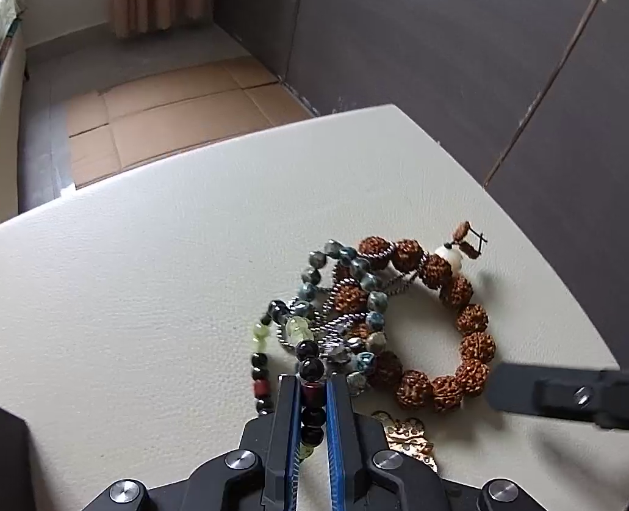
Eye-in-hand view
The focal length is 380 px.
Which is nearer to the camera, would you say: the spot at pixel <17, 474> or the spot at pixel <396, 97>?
The spot at pixel <17, 474> is closer.
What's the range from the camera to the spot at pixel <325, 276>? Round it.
The spot at pixel <325, 276> sits about 20 centimetres away.
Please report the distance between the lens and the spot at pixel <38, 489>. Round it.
That's 11 centimetres.
